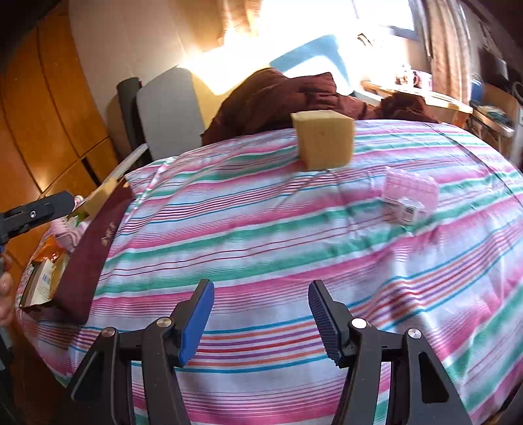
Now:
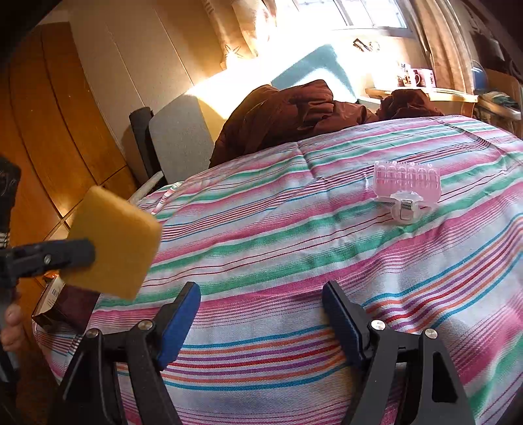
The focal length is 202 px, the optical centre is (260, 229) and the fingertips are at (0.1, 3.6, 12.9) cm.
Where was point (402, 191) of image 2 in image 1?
[408, 198]
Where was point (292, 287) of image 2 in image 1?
[319, 272]
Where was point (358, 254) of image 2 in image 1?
[371, 246]
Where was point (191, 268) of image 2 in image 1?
[212, 252]
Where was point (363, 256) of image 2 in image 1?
[375, 248]
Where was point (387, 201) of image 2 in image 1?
[393, 202]
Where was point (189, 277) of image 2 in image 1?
[212, 262]
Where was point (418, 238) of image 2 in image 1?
[418, 238]
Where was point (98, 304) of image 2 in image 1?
[101, 289]
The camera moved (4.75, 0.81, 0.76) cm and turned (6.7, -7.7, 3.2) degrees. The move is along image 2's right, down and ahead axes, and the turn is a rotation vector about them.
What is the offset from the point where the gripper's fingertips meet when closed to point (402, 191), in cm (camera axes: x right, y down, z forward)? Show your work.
Same point in image 1: (408, 198)
Lens distortion: too large to triangulate
Depth ≈ 13.2 cm
Right of the camera ≈ 11.6 cm
Down from the camera ≈ -3.1 cm
Offset = (right, down, depth) − fingertips = (11.6, -3.1, 13.2) − (0.1, 3.6, 12.9) = (11.5, -6.7, 0.3) cm
Between the fingers? no
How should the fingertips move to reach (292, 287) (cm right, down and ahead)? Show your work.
Same point in image 1: (319, 272)
Lens distortion: small
Corrected for the turn = (319, 272) rotated by (-6.7, 7.7, -3.2) degrees = (356, 296)
Parallax in x = 356 − 292 = 64 px
Pixels from centre = 356 − 260 = 96 px
Depth = (focal length × move right − pixels from centre × move ahead) ÷ parallax = (202 × 4.75 − 96 × 0.76) ÷ 64 = (959.5 − 72.96) ÷ 64 = 886.54 ÷ 64 = 13.9 cm
Right of the camera = (x − centre x) × depth ÷ focal length = (292 − 260) × 13.9 ÷ 202 = 2.2 cm
Down from the camera = (y − centre y) × depth ÷ focal length = (287 − 229) × 13.9 ÷ 202 = 4.0 cm
Offset = (right, down, depth) − fingertips = (2.2, 4.0, 13.9) − (0.1, 3.6, 12.9) = (2.1, 0.4, 1.0) cm
Between the fingers? maybe
